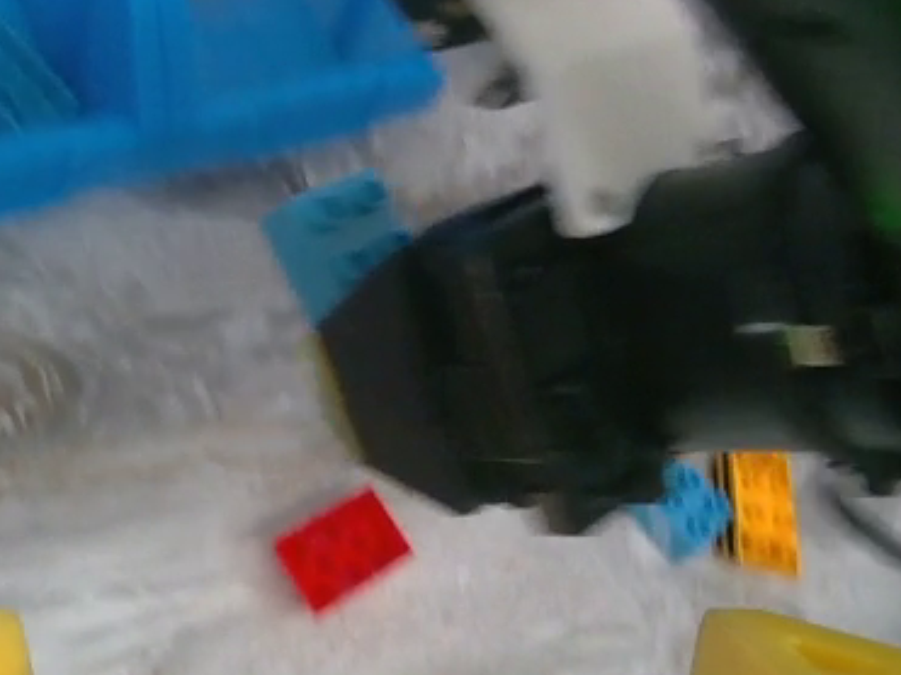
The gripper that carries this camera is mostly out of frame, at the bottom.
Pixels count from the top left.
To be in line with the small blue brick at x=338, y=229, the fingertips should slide 6 mm left.
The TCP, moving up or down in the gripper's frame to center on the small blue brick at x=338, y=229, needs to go 22 mm down.
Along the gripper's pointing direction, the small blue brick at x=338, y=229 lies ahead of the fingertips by 174 mm.
